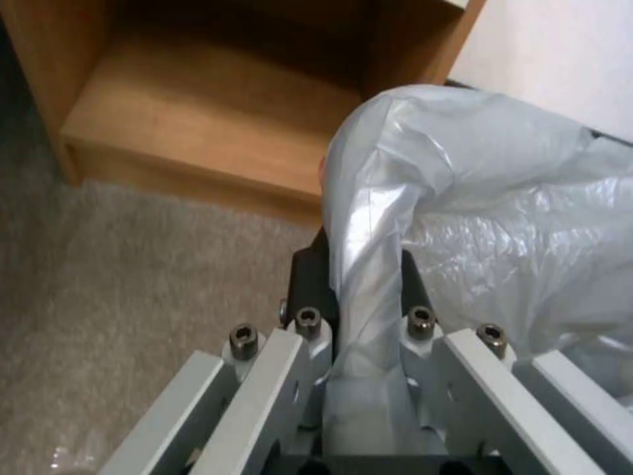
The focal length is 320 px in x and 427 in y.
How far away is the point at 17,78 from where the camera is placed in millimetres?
427

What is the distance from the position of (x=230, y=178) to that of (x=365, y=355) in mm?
345

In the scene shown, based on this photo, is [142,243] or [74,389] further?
[142,243]

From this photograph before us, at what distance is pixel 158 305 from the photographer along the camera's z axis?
383 mm

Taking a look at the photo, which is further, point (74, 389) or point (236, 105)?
point (236, 105)

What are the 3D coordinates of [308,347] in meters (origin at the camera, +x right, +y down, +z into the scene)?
(-0.003, 0.024, 0.096)

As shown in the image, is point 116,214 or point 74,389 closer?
point 74,389

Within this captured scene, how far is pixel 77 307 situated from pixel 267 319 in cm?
21.2

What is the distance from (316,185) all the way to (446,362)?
1.205ft

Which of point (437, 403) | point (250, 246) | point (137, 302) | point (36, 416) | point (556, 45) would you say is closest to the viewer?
point (437, 403)

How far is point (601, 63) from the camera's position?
640 mm

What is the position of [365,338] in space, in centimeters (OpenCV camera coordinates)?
(1.5, 2.3, 10.0)

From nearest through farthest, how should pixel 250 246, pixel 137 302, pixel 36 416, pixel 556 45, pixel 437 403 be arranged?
pixel 437 403
pixel 36 416
pixel 137 302
pixel 250 246
pixel 556 45

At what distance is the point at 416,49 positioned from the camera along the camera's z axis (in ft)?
1.160

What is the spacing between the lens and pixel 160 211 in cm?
42.4

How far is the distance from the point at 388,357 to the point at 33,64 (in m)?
0.380

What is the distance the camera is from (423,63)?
333 millimetres

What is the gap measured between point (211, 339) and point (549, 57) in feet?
2.392

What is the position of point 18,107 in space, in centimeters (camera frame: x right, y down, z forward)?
(-38.3, -12.5, 41.2)

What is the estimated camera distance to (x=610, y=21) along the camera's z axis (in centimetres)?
59.1

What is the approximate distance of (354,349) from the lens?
99 mm

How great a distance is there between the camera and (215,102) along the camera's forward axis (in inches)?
17.49

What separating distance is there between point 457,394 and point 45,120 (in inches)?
16.88
